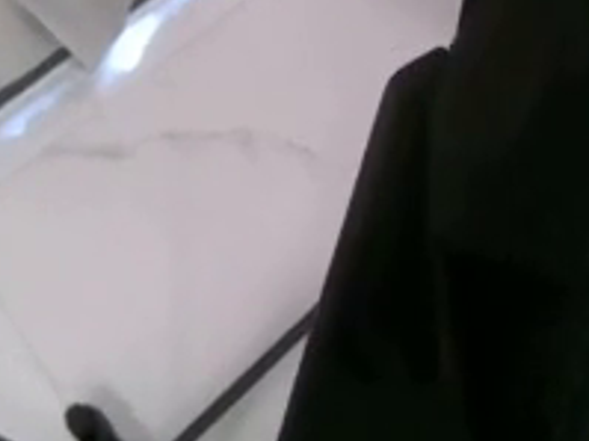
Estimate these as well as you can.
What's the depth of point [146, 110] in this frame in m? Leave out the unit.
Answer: 1.44
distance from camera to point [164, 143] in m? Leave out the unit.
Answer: 1.41
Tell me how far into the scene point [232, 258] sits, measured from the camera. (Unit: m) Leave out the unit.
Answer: 1.30
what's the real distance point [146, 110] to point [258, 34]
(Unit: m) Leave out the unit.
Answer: 0.20
